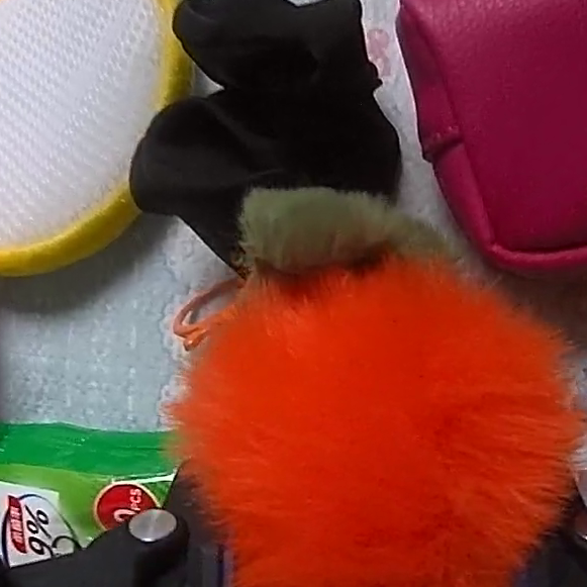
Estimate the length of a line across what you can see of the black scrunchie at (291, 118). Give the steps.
Real size: about 5.6 cm
Edges: (135, 153), (378, 85)
Apparent size = sqrt((378 - 135)^2 + (153 - 85)^2) = 252 px
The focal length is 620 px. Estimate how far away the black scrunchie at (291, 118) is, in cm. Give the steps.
Depth = focal length * real size / apparent size = 620 * 5.6 / 252 = 13.8 cm
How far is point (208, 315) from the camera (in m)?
0.150
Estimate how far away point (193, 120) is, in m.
0.130
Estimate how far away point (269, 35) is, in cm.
12.1
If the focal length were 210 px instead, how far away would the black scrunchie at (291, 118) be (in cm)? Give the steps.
Depth = focal length * real size / apparent size = 210 * 5.6 / 252 = 4.7 cm
